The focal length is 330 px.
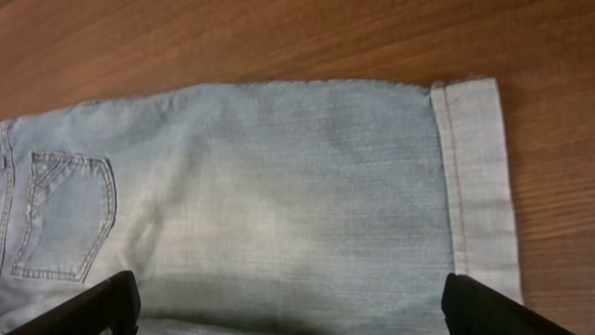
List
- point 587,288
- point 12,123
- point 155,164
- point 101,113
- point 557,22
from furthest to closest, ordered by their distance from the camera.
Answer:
1. point 12,123
2. point 101,113
3. point 155,164
4. point 557,22
5. point 587,288

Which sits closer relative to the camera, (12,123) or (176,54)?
(176,54)

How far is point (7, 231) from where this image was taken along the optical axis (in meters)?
0.365

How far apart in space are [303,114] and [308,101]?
0.010 meters

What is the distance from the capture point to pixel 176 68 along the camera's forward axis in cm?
30.8

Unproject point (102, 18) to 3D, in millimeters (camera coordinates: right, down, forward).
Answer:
(-210, -161, 356)

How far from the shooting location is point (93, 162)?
0.331m

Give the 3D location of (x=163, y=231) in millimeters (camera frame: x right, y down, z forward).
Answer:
(-116, 55, 287)

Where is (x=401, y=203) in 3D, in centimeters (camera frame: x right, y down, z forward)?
(6.9, 2.4, 22.0)

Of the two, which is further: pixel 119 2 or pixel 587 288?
pixel 119 2

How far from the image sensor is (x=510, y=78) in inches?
8.15

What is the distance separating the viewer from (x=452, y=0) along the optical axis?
226mm

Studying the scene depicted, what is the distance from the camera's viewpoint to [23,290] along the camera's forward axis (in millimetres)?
342

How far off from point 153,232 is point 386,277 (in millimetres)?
200

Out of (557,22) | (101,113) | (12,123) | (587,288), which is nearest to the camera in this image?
(587,288)

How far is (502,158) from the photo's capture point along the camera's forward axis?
202mm

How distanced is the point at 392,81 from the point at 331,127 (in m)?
0.054

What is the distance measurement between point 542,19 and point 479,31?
0.035 m

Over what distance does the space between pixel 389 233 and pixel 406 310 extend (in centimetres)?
4.9

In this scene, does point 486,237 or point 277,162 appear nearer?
point 486,237

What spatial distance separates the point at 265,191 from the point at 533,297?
0.598 ft

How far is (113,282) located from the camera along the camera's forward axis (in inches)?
3.27

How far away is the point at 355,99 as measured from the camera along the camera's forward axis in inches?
9.50
